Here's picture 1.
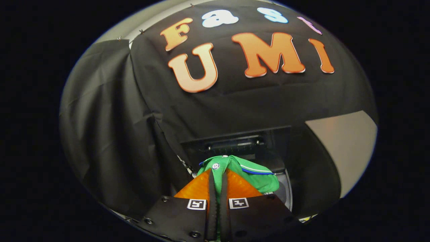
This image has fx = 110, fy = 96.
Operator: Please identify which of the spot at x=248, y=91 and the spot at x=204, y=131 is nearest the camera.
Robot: The spot at x=248, y=91
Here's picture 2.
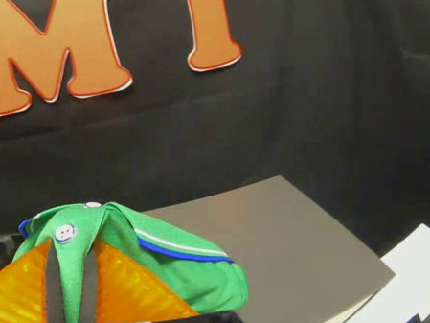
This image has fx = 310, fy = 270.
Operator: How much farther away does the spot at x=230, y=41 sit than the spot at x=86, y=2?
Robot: Around 0.200 m
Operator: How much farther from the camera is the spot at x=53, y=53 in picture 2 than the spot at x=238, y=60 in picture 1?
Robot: 0.102 m
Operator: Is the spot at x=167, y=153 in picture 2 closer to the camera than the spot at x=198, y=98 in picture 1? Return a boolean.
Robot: False
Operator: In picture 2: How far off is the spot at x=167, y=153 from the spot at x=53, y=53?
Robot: Around 0.423 m
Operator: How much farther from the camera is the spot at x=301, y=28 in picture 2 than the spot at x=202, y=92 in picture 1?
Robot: 0.219 m
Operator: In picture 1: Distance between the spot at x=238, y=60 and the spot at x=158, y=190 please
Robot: Around 1.105 m
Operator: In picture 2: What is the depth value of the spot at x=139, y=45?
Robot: Around 0.683 m
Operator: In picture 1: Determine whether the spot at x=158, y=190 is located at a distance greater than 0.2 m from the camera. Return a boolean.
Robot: True
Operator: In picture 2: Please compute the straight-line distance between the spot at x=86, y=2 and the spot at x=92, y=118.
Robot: Around 0.332 m
